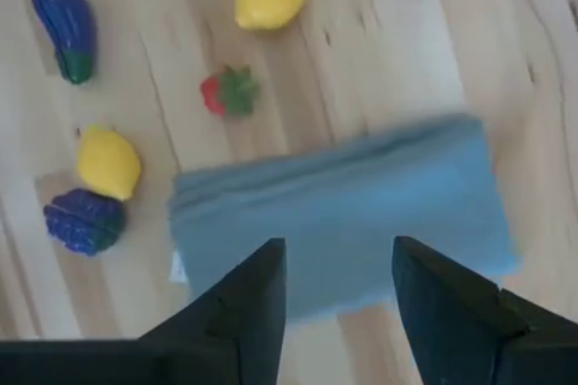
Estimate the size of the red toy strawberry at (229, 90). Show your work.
True size ≈ 4.2 cm
Endpoints: (201, 90), (258, 90)
Apparent size = 258 − 201 = 57 px
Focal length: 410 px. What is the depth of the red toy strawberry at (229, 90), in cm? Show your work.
Distance = focal length × true size / apparent size = 410 × 4.2 / 57 = 30.2 cm
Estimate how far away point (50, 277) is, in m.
0.354
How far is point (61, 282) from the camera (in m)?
0.352
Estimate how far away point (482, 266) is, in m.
0.278
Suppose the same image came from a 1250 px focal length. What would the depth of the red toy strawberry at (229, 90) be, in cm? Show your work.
Distance = focal length × true size / apparent size = 1250 × 4.2 / 57 = 92.1 cm
